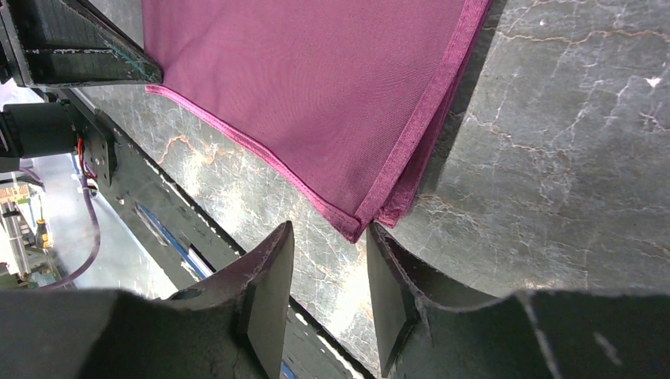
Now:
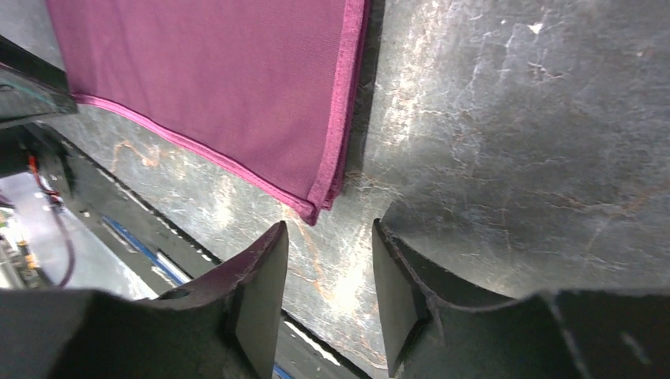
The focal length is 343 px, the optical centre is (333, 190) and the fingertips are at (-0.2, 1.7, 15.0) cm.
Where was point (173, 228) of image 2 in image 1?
[213, 226]
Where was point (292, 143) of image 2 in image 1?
[353, 159]
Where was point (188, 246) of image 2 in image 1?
[225, 246]
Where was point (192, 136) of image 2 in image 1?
[257, 138]
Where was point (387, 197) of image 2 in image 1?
[460, 223]
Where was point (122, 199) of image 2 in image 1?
[163, 191]
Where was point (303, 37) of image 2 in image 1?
[397, 63]
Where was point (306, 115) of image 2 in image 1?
[379, 134]
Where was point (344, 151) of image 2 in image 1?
[421, 174]
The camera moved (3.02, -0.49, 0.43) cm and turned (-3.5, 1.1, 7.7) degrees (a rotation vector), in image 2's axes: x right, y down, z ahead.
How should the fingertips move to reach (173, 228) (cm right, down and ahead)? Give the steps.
Match in image 1: (213, 226)
Lens distortion: small
Without the rotation = (213, 226) rotated by (3.5, -1.1, -7.7) degrees = (211, 221)
Parallax in x = 211 - 173 = 38 px
Pixels from centre = 211 - 333 = -122 px
Depth = (focal length * move right - pixels from centre * move ahead) / parallax = (343 * 3.02 - (-122) * 0.43) / 38 = (1035.86 - (-52.46)) / 38 = 1088.32 / 38 = 28.6 cm
Right of the camera = (x - centre x) * depth / focal length = (173 - 333) * 28.6 / 343 = -13.3 cm
Down from the camera = (y - centre y) * depth / focal length = (228 - 190) * 28.6 / 343 = 3.2 cm
Offset = (right, down, depth) - fingertips = (-13.3, 3.2, 28.6) - (-0.2, 1.7, 15.0) = (-13.1, 1.5, 13.6) cm
If I closed now, would that point be between the fingertips? no
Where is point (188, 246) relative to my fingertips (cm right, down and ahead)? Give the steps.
Match in image 1: (225, 246)
Lens distortion: small
Without the rotation = (225, 246) rotated by (3.5, -1.1, -7.7) degrees = (226, 239)
Parallax in x = 226 - 188 = 38 px
Pixels from centre = 226 - 333 = -107 px
Depth = (focal length * move right - pixels from centre * move ahead) / parallax = (343 * 3.02 - (-107) * 0.43) / 38 = (1035.86 - (-46.01)) / 38 = 1081.87 / 38 = 28.5 cm
Right of the camera = (x - centre x) * depth / focal length = (188 - 333) * 28.5 / 343 = -12.0 cm
Down from the camera = (y - centre y) * depth / focal length = (246 - 190) * 28.5 / 343 = 4.7 cm
Offset = (right, down, depth) - fingertips = (-12.0, 4.7, 28.5) - (-0.2, 1.7, 15.0) = (-11.8, 3.0, 13.5) cm
If I closed now, would that point be between the fingertips? no
